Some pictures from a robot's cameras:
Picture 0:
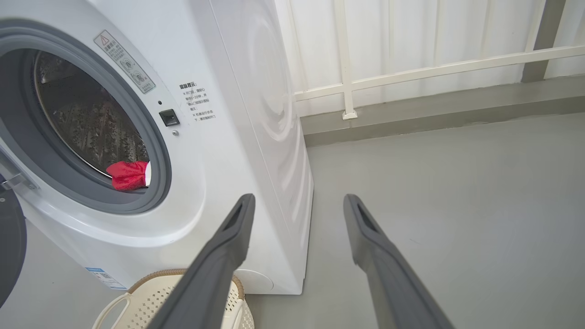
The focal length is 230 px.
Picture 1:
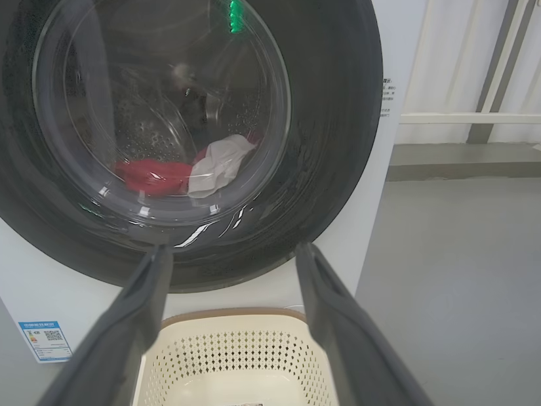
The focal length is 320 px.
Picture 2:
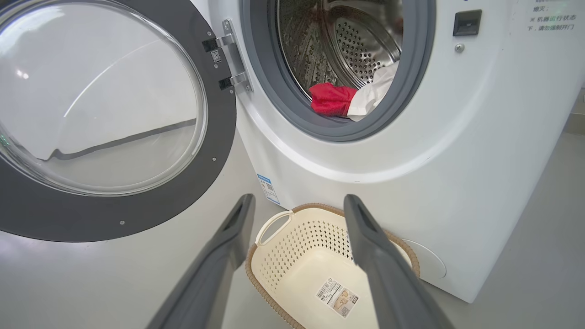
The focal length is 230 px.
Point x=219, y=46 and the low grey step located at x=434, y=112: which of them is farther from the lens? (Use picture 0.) The low grey step located at x=434, y=112 is farther.
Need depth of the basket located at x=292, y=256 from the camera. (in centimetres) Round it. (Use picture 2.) Roughly 56cm.
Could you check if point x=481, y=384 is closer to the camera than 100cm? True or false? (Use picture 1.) True.
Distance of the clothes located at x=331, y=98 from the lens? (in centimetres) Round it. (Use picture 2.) I'd estimate 45cm.
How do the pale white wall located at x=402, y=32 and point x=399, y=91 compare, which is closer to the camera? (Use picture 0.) The pale white wall located at x=402, y=32.
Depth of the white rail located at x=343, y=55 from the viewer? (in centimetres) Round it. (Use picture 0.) 101cm.
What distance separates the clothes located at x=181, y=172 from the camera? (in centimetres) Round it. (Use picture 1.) Depth: 50cm.
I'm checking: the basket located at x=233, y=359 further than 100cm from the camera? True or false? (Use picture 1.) False.
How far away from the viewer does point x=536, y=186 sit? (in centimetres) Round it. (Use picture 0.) Estimated at 63cm.
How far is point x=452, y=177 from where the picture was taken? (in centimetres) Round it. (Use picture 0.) Its depth is about 75cm.
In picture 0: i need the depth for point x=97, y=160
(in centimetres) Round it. Its depth is about 54cm.
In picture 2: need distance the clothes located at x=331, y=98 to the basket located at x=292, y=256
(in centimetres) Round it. ~38cm
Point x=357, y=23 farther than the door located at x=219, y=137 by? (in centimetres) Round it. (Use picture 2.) The gap is 10cm.
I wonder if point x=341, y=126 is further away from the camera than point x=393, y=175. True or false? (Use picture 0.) True.
